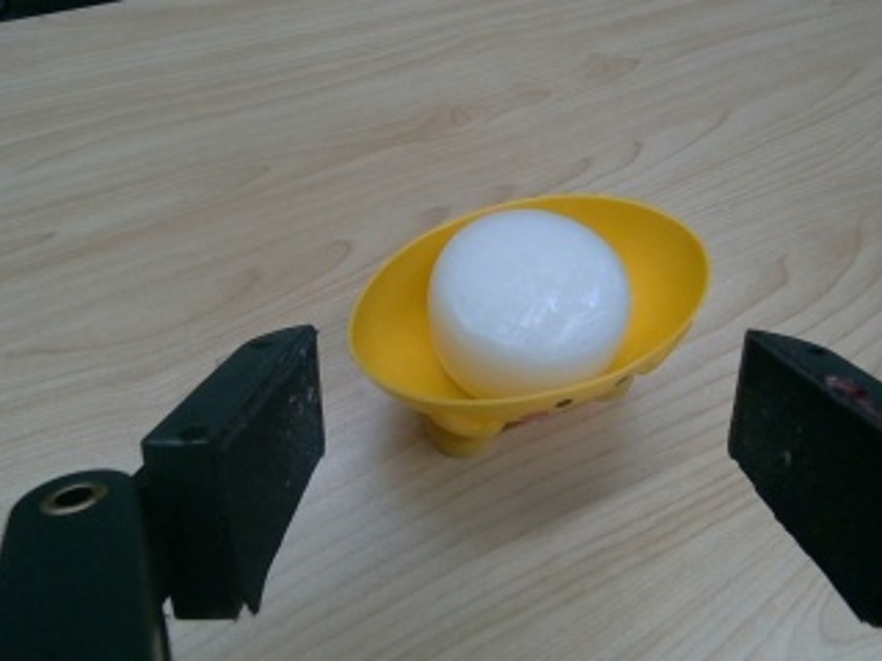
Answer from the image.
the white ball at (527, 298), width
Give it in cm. roughly 6.3 cm
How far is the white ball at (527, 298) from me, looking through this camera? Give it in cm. roughly 18.2 cm
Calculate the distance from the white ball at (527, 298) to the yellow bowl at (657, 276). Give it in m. roughly 0.064 m
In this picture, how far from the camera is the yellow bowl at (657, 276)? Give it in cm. roughly 21.9 cm
